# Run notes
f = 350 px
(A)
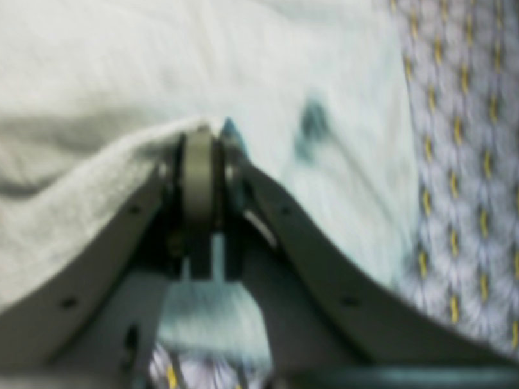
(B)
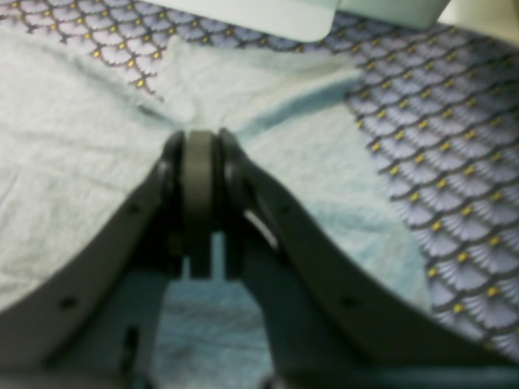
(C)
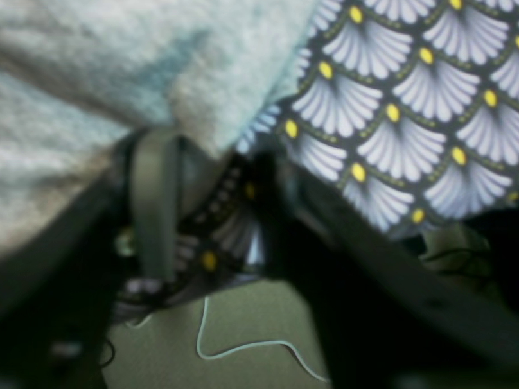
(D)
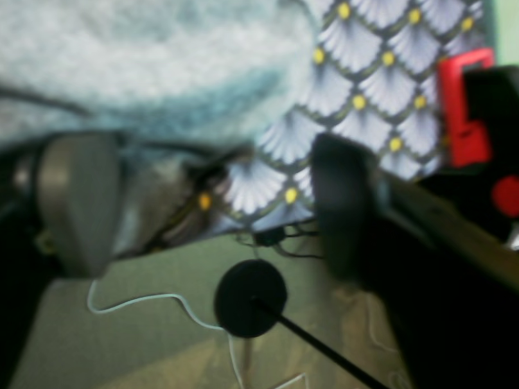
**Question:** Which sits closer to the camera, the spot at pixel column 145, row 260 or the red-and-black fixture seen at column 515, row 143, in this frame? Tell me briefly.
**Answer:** Looks like the red-and-black fixture seen at column 515, row 143.

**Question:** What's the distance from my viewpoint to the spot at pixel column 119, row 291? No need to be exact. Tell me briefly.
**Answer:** Estimated at 794 mm.

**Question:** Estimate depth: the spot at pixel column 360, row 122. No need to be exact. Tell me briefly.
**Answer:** Estimated at 160 mm.

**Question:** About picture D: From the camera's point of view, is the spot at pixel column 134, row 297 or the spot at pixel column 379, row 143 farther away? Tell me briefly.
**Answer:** The spot at pixel column 134, row 297 is the farther one.

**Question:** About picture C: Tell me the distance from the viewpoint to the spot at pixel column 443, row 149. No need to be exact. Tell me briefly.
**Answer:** It's about 169 mm away.

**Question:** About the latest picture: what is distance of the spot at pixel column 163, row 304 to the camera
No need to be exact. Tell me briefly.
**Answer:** It's roughly 852 mm from the lens.

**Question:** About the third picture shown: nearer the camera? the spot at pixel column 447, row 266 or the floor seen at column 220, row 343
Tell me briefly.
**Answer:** Looks like the floor seen at column 220, row 343.

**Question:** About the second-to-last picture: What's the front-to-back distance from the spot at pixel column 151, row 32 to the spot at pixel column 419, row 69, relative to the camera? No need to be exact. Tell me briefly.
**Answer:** That's about 63 mm.

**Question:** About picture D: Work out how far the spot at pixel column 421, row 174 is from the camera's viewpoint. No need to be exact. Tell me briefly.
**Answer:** I'd say 184 mm.

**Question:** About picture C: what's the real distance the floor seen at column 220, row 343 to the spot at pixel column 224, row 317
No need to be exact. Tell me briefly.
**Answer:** About 59 mm.

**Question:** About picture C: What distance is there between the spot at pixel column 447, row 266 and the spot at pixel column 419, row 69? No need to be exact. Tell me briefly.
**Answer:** Around 922 mm, point to point.

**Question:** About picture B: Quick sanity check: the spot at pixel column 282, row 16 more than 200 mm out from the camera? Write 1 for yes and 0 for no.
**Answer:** 1

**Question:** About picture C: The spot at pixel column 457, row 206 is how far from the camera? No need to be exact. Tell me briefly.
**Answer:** 170 mm, roughly.

